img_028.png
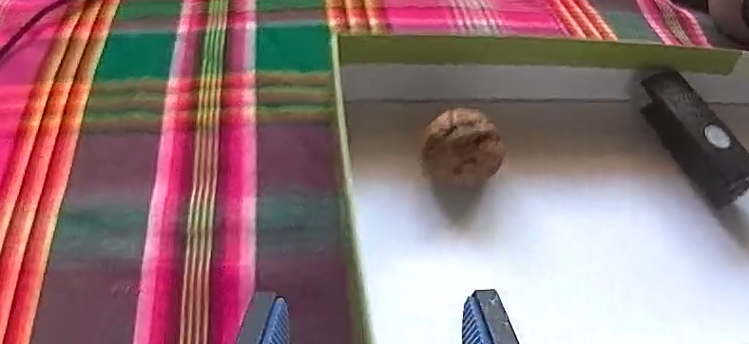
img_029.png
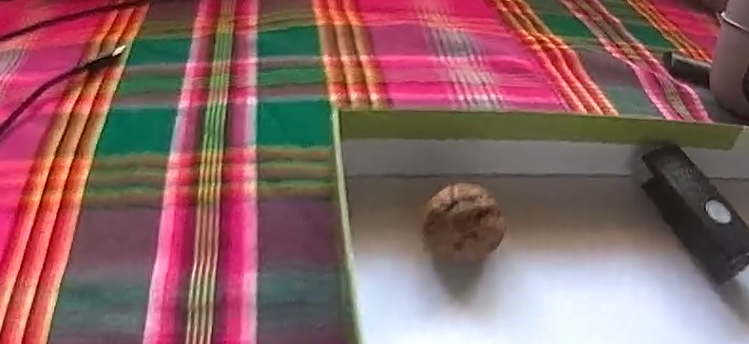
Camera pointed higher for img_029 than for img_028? yes
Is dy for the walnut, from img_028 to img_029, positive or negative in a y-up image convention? negative
